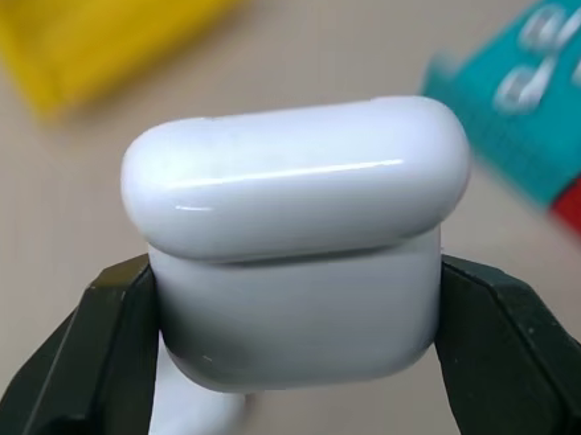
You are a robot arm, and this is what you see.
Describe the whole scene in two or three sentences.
A glossy white case with rounded edges is held between two dark gripper fingers in the center of the view. Behind it is a blurry beige surface with a yellow object at the upper left and a teal and red object with white markings at the right. Something white is also partly visible below the case.
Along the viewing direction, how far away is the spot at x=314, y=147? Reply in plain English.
Estimated at 3.0 in.
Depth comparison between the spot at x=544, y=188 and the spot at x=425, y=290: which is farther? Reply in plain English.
The spot at x=544, y=188 is deeper.
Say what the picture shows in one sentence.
A gripper with dark fingers holds a shiny white rounded case above a blurred beige surface with colorful objects on it.
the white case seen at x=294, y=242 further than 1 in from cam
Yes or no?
yes
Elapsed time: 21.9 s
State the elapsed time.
21.9 s
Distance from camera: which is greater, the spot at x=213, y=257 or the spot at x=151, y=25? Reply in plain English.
I think the spot at x=151, y=25.
